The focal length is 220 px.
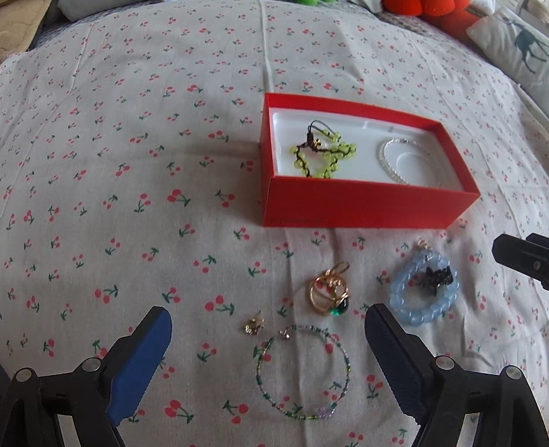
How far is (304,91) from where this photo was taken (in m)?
0.28

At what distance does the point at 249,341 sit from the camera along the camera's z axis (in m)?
0.16

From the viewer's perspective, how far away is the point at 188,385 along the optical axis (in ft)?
0.45

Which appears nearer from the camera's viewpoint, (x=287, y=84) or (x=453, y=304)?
(x=453, y=304)

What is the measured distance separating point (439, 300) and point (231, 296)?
165 mm

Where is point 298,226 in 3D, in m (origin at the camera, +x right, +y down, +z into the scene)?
(0.018, 0.002, 0.202)

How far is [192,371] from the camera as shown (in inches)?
5.62

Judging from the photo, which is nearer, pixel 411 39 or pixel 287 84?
pixel 287 84

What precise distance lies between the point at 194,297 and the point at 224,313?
2.2cm

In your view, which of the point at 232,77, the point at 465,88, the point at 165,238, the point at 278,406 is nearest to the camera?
the point at 278,406

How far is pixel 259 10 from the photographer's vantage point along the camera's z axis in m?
0.34

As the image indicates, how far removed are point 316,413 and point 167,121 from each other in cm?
27.9

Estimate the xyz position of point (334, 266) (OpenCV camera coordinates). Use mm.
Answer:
(44, 31, 192)

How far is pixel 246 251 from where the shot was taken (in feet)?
0.61

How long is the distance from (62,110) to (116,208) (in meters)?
0.22

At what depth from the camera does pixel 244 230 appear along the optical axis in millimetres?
194

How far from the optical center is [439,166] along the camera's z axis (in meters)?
0.21

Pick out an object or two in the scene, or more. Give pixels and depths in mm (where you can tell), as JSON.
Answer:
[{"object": "red box", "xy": [361, 205], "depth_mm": 182}, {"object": "green stone", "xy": [340, 308], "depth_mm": 170}, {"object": "green bead bracelet", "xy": [322, 155]}, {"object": "pale blue bead bracelet", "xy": [424, 295]}, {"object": "small gold earring", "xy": [253, 326], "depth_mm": 162}, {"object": "thin beaded bracelet", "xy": [304, 371]}]
